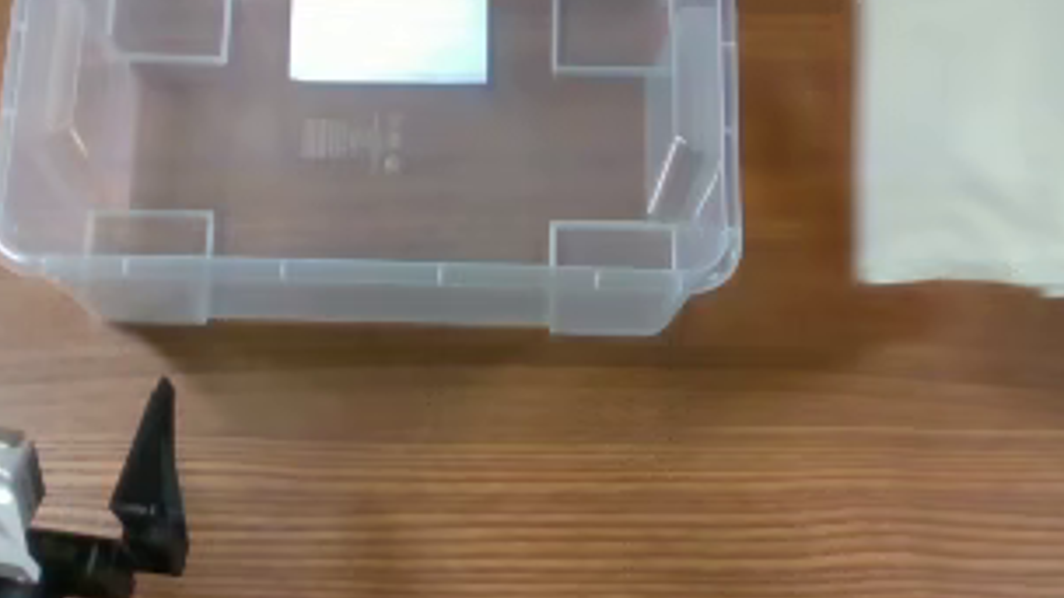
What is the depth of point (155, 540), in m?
0.701
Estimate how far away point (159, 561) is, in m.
0.723
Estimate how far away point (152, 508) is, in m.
0.685
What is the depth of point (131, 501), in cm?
68.7
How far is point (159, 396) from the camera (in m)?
0.729
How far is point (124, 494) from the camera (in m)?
0.690
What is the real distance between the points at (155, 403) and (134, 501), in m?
0.056
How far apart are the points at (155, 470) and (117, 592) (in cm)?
5.9
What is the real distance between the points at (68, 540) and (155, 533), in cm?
5.3
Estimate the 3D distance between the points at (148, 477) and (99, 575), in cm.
4.7
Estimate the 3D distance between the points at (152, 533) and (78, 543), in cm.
4.7
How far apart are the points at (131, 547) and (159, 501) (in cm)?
3.3
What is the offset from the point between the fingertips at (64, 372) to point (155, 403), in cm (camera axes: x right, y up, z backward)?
4.7, -1.4, 2.1
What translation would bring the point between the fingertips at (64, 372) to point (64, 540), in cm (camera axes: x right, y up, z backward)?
0.4, -7.6, 1.8
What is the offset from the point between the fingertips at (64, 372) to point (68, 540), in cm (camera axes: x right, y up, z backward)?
0.6, -7.6, 1.8
